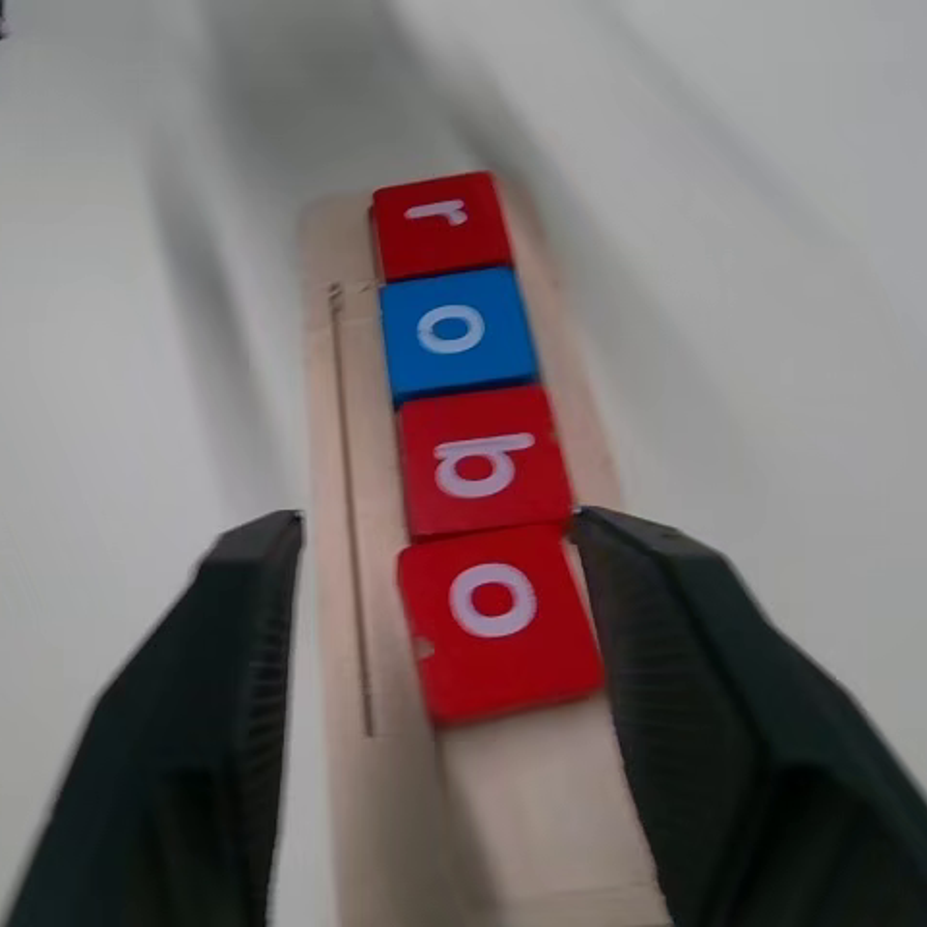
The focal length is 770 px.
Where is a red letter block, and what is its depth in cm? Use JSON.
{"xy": [495, 607], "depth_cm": 13.2}
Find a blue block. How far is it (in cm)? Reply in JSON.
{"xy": [456, 329], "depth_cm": 16.6}
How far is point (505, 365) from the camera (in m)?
0.160
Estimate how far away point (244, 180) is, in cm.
21.7
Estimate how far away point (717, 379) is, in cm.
16.7
